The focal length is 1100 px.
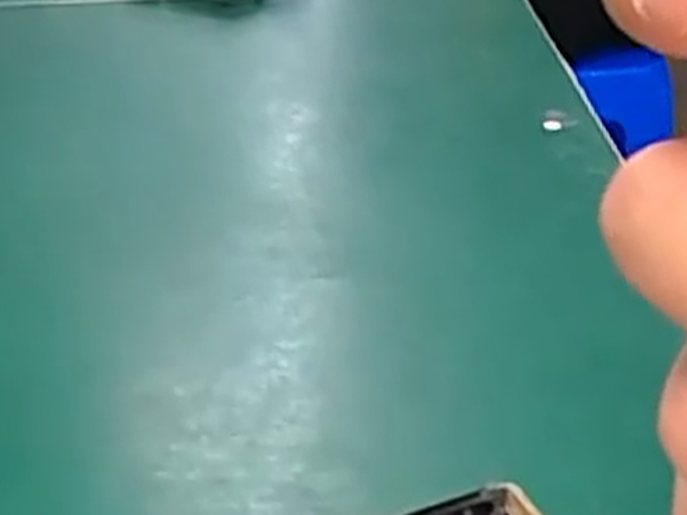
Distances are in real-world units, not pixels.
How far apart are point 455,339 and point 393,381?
0.104 feet

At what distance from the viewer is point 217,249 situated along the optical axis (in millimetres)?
438

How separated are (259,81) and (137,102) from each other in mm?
68

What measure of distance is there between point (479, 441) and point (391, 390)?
41mm

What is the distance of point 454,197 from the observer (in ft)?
1.586

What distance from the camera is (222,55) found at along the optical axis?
635mm

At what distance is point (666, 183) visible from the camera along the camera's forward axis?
13.3 centimetres

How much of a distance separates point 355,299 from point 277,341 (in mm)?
40

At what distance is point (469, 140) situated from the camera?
0.535 meters

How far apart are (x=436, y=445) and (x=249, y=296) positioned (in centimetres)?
10.6

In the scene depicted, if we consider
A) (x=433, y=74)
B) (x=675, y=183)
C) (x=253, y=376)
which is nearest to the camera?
(x=675, y=183)

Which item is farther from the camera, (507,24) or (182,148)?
(507,24)

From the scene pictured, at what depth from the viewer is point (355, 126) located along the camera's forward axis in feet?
1.825

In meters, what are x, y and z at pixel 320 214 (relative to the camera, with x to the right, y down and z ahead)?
(-0.010, -0.018, 0.465)

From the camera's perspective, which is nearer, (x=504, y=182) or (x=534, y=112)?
(x=504, y=182)

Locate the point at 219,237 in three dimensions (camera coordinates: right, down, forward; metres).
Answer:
(-0.050, -0.008, 0.446)

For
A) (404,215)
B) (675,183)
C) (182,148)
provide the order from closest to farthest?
(675,183)
(404,215)
(182,148)

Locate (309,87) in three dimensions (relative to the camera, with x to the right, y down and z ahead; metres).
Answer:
(-0.019, -0.092, 0.594)

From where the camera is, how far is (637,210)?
134 mm

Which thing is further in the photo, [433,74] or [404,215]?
[433,74]

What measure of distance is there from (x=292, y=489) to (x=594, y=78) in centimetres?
115.0

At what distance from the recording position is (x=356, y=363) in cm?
37.1

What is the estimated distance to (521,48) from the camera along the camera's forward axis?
66.7 cm
